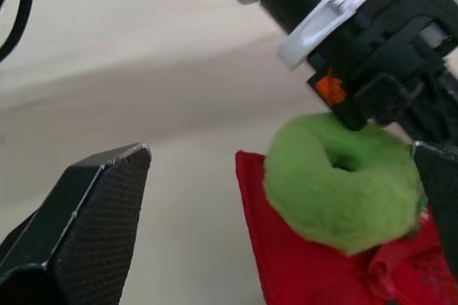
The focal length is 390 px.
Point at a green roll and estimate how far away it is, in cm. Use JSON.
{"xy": [342, 188], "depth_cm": 11.8}
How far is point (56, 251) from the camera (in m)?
0.058
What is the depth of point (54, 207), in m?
0.066
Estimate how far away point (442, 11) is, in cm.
13.5
